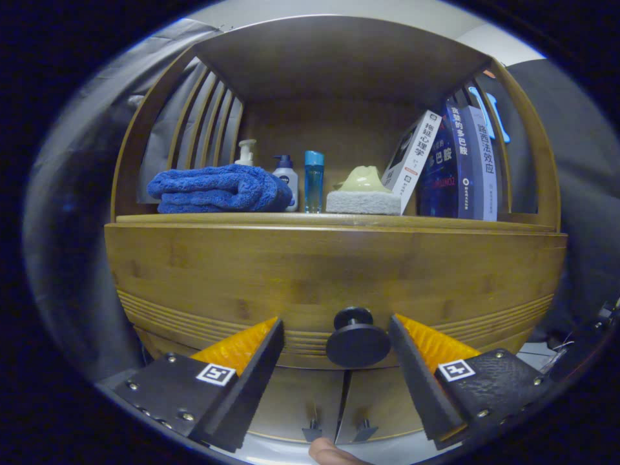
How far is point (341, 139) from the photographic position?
48.4cm

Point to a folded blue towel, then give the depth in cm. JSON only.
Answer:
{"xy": [217, 188], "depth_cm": 21.2}

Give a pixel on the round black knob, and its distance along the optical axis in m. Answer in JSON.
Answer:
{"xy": [357, 339], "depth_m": 0.116}

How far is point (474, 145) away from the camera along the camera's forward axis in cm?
25.3

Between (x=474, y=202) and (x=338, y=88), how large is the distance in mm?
444

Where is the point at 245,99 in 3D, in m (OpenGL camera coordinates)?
(-0.196, 0.424, -0.458)

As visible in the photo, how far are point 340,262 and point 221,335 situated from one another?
0.132 meters

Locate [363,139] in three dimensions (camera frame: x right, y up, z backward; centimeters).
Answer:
(13.0, 27.6, -48.0)

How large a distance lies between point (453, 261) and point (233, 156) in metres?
0.513

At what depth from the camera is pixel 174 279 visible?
0.510ft

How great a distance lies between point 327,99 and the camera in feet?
1.554

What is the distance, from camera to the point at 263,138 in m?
0.497

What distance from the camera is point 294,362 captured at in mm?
154

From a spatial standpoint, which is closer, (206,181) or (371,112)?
(206,181)

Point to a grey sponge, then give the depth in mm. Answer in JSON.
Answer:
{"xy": [363, 202], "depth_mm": 173}

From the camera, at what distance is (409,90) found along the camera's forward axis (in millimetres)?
371

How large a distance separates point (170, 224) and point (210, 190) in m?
0.074

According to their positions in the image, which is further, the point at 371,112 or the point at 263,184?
the point at 371,112

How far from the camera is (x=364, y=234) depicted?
0.447 feet

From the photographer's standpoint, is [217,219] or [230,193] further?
[230,193]
